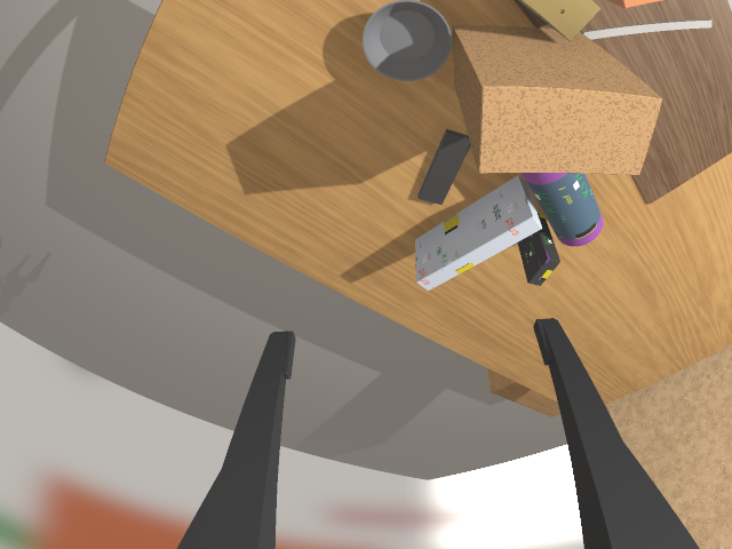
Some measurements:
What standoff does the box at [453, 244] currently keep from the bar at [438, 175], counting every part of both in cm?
3.0 centimetres
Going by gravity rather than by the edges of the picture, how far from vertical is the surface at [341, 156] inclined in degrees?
90 degrees
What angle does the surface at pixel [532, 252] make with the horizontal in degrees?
90 degrees
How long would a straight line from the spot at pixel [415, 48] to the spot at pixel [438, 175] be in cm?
15.9 centimetres
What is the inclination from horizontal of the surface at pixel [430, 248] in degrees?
90 degrees
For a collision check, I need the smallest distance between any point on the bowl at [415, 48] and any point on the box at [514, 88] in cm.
0.4 centimetres
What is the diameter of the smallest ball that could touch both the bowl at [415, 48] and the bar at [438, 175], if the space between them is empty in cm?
8.1 centimetres
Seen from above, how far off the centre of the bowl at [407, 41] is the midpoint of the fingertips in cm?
1.0 centimetres
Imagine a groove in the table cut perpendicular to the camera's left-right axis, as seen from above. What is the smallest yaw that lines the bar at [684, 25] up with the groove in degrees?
64 degrees
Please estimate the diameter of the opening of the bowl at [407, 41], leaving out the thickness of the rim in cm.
7.9 centimetres
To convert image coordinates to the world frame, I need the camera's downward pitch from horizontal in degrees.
41 degrees
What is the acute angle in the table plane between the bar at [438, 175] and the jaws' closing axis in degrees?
73 degrees
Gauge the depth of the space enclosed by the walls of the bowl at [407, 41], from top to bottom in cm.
2.4 centimetres
